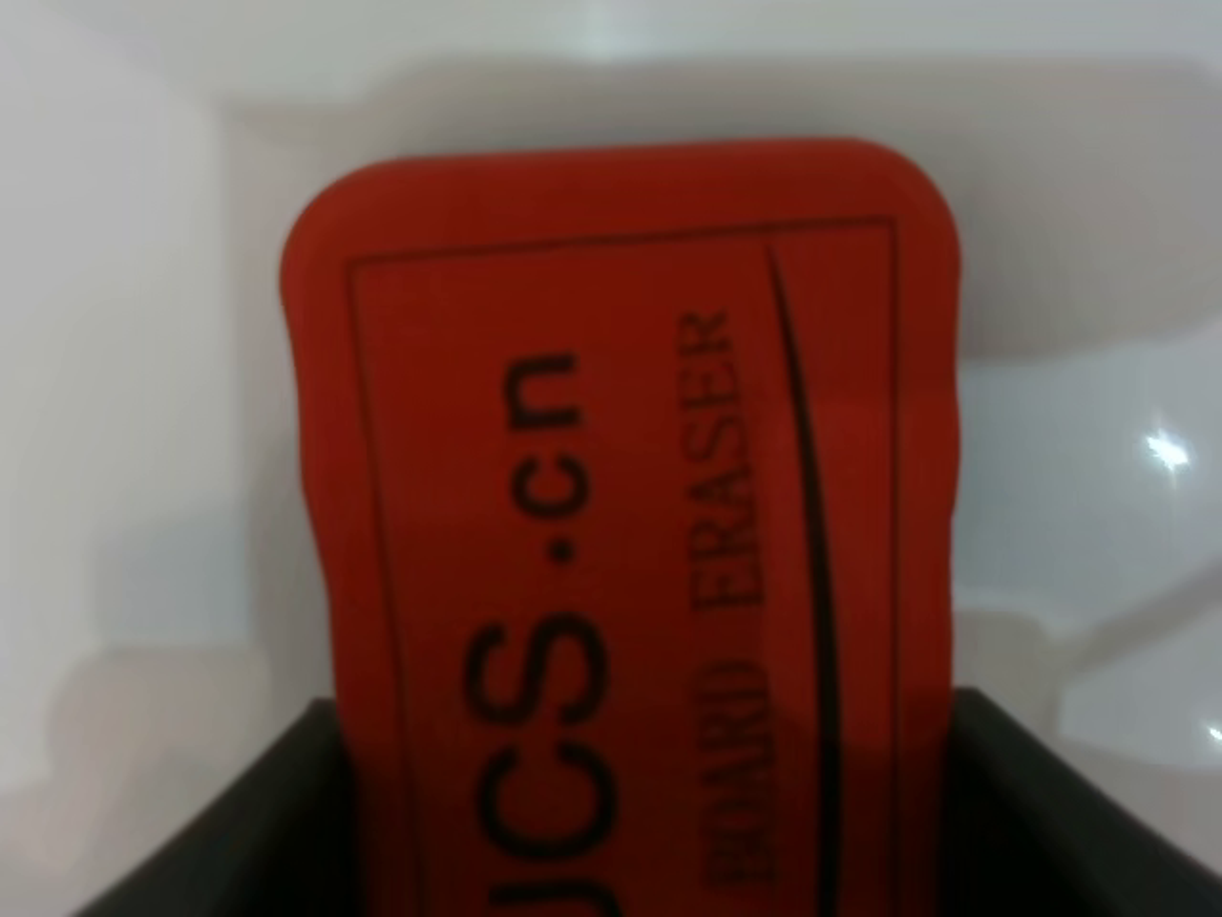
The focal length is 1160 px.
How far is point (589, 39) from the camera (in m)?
0.113
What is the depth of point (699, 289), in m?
0.089
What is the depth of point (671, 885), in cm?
9.7
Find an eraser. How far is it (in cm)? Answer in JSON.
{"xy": [621, 514], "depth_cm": 9.2}
